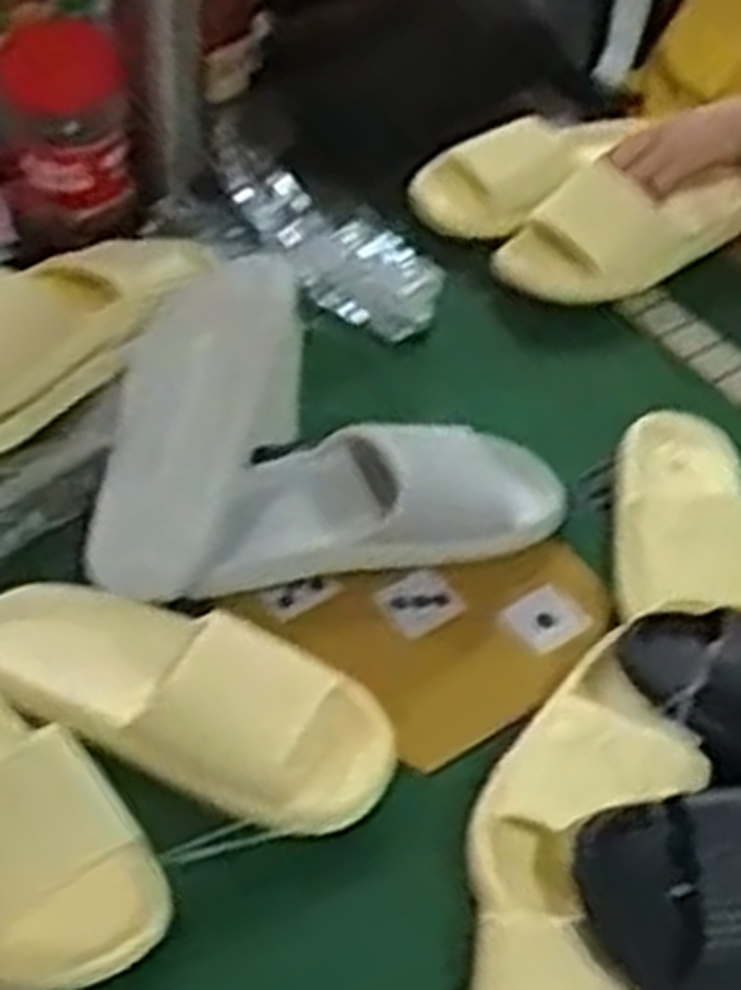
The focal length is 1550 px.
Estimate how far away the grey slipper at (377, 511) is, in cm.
100.6
